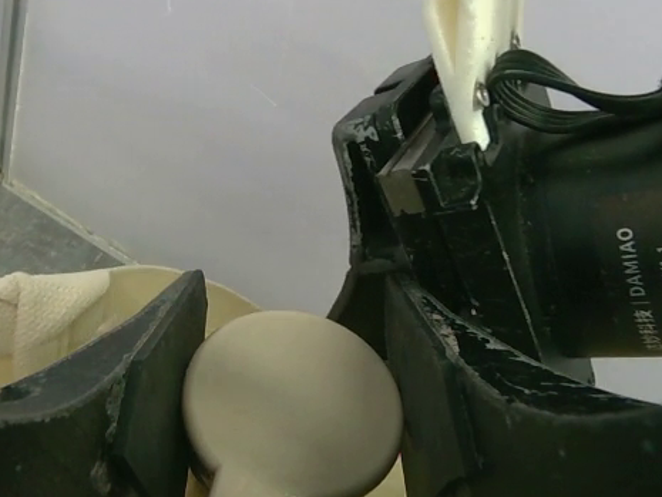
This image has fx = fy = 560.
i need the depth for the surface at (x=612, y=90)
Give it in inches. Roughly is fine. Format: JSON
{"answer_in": 16}
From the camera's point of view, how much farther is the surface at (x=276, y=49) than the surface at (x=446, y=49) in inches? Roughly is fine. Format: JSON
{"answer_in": 14}
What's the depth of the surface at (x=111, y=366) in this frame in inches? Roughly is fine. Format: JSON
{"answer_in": 3}
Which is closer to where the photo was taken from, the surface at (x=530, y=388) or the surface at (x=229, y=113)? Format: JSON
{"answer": "surface at (x=530, y=388)"}
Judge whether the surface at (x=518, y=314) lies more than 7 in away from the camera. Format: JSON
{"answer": false}
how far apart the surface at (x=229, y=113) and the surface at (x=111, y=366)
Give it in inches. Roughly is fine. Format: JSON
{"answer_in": 18}
